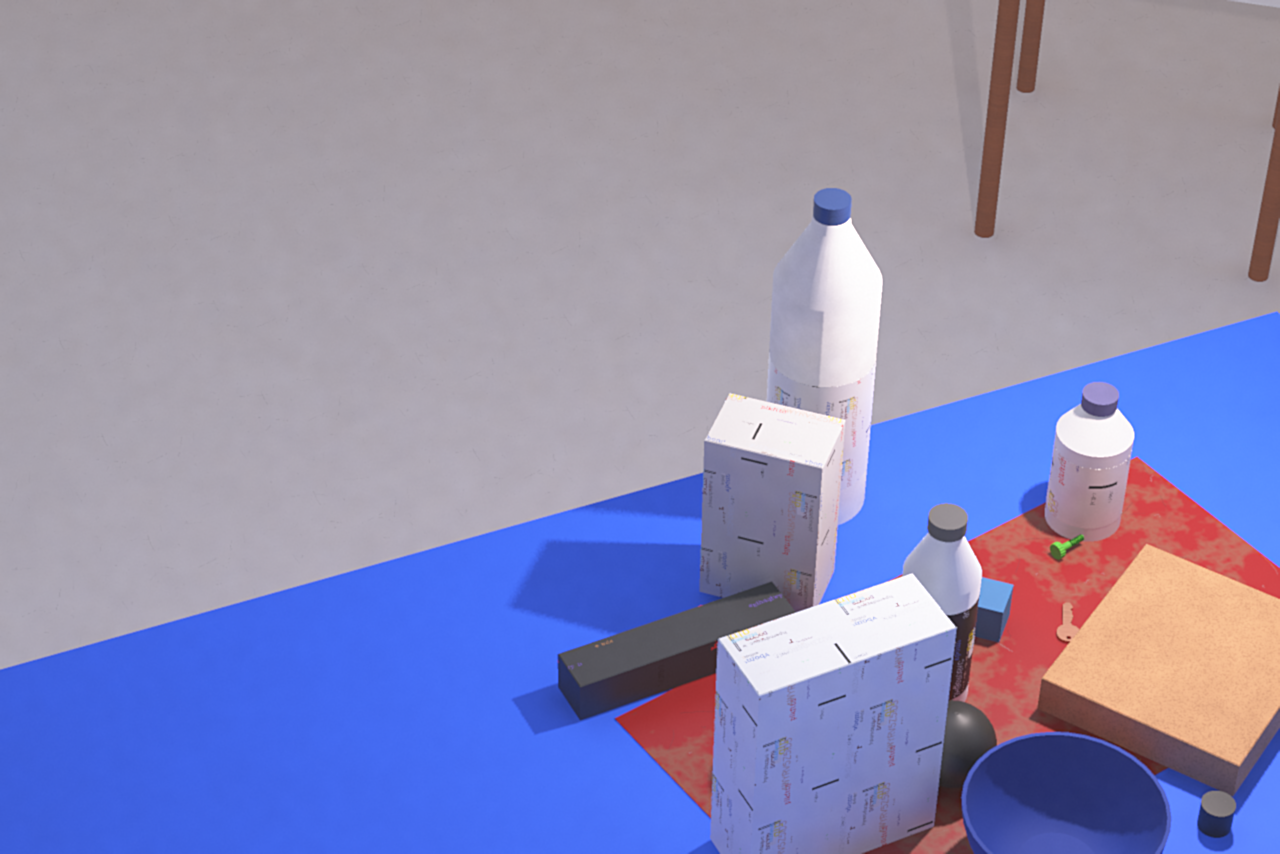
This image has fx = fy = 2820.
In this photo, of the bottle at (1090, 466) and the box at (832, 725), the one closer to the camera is the box.
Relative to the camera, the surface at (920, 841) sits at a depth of 7.0 ft.
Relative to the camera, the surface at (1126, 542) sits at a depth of 7.8 ft.
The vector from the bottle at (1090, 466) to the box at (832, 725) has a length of 1.4 ft.
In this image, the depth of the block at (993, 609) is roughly 7.4 ft.
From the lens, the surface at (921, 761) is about 6.8 ft away.
